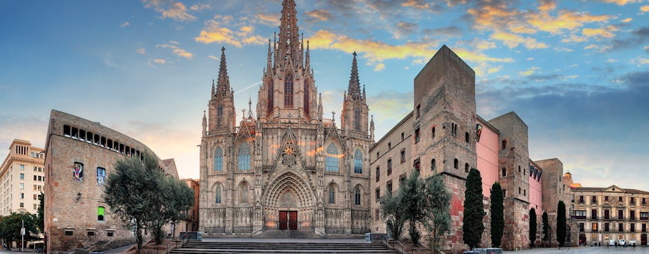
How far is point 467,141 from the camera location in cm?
3831

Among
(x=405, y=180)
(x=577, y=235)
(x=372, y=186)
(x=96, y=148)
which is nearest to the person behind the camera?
(x=405, y=180)

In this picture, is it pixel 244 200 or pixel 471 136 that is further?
pixel 244 200

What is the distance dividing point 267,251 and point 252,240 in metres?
9.10

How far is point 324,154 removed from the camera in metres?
62.6

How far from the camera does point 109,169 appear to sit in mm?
44125

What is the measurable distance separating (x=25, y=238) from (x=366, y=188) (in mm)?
40225

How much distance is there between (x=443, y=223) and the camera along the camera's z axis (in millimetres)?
30328

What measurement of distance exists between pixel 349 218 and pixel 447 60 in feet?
99.5

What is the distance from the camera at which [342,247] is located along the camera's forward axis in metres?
35.5

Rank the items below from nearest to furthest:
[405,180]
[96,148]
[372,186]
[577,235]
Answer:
[405,180] < [96,148] < [372,186] < [577,235]

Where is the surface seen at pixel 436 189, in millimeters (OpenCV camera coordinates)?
(6724, 3731, 31391)

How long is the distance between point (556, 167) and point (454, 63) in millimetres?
28175

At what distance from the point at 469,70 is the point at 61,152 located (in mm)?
31091

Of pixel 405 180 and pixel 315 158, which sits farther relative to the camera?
pixel 315 158

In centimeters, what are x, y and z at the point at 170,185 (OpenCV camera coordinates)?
(-1010, 381, 3450)

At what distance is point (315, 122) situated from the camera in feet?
213

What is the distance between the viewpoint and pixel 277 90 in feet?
220

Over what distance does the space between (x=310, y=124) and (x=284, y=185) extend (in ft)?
26.3

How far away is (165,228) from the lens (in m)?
62.7

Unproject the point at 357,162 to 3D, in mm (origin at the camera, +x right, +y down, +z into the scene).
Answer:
(4044, 4358, 65062)

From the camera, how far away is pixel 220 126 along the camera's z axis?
6569cm

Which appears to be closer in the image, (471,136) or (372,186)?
(471,136)
